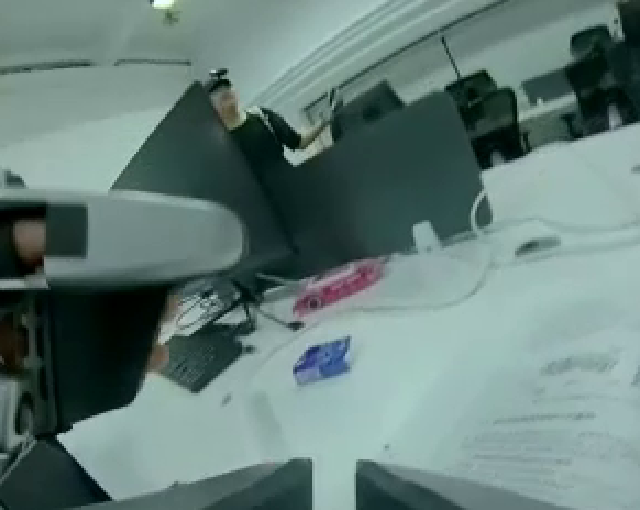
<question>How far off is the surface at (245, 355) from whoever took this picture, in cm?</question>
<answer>58.3</answer>
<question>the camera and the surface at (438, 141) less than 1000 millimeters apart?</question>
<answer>yes</answer>
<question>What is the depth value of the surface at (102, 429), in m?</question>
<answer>0.579</answer>
